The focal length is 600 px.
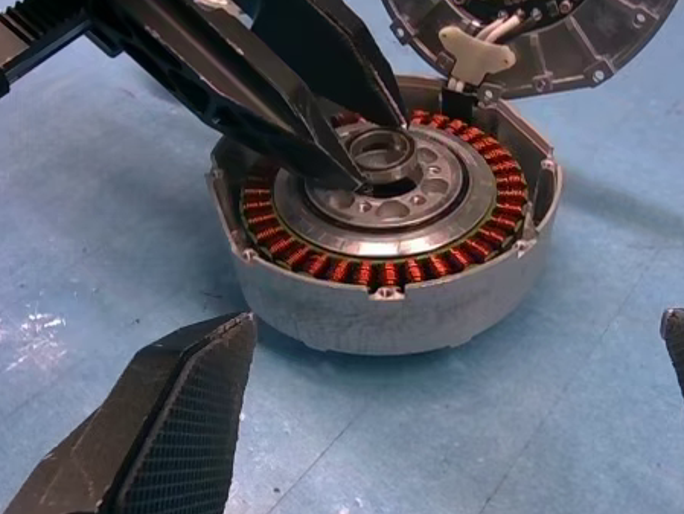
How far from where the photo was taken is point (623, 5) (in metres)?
0.152

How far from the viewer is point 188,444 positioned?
0.244ft

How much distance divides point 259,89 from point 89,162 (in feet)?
0.375

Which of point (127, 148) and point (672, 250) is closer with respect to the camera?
point (672, 250)

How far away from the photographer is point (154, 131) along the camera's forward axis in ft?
0.797

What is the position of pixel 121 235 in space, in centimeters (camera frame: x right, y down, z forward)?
(-7.1, -0.7, 20.3)

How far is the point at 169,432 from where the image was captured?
0.069 meters

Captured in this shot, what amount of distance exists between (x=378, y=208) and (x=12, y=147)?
0.162m

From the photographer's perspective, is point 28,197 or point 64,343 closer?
point 64,343

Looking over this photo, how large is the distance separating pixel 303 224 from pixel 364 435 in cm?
5.5

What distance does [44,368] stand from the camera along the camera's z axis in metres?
0.168

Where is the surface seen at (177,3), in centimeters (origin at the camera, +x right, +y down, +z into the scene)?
(-3.8, -5.9, 14.3)

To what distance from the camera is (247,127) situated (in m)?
0.147

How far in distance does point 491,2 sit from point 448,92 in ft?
0.096

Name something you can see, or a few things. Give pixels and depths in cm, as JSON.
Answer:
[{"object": "silver spoked rotor", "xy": [389, 189], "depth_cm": 16.3}]

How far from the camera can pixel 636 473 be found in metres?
0.134

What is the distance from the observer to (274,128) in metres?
0.145

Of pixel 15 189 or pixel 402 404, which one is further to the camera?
pixel 15 189
